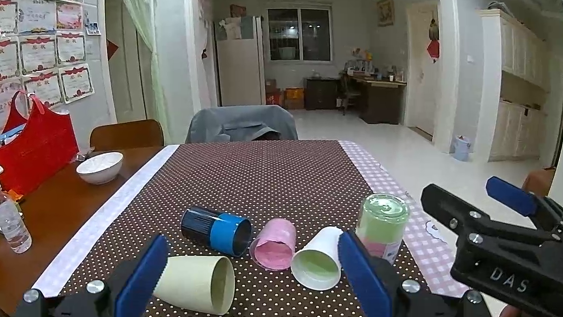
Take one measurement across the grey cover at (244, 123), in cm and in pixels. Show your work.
Actual size: about 50.1 cm
Edge pixels: (189, 126), (295, 121)
Size in the image = sqrt((295 - 189)^2 + (126 - 121)^2) = 106 px
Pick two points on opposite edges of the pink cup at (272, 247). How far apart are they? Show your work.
Actual size: about 8.7 cm
Edge pixels: (265, 269), (283, 218)
Size in the image = sqrt((283 - 265)^2 + (269 - 218)^2) = 54 px
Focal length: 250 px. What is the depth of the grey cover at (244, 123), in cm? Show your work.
Depth = focal length * actual size / size in the image = 250 * 50.1 / 106 = 118.2 cm
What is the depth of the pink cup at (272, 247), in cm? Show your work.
Depth = focal length * actual size / size in the image = 250 * 8.7 / 54 = 40.3 cm
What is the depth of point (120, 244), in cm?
42.9
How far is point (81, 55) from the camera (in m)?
1.139
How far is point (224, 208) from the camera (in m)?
0.538
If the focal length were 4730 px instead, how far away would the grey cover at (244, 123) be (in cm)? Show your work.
Depth = focal length * actual size / size in the image = 4730 * 50.1 / 106 = 2235.6 cm
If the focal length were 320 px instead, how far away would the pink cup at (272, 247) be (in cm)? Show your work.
Depth = focal length * actual size / size in the image = 320 * 8.7 / 54 = 51.6 cm
